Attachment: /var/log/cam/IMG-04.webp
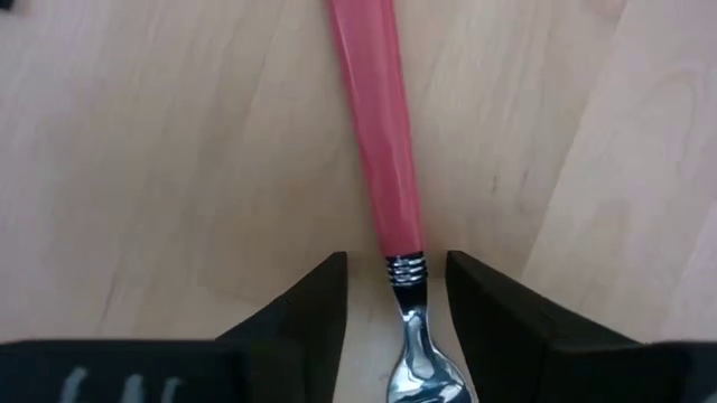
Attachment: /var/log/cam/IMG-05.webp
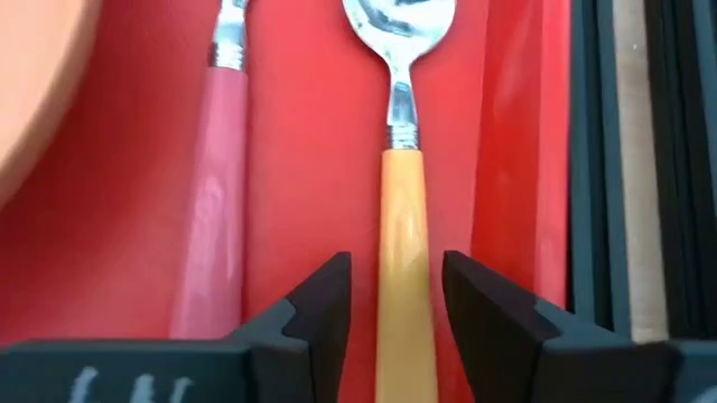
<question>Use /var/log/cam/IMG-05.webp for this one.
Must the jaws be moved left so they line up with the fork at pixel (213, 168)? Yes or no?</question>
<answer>yes</answer>
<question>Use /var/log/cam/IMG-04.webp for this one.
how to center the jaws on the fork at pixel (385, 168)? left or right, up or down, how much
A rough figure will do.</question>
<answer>left 0.00 m and up 0.03 m</answer>
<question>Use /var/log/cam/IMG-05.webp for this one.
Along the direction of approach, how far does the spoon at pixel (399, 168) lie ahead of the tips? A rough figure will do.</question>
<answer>approx. 0.01 m</answer>
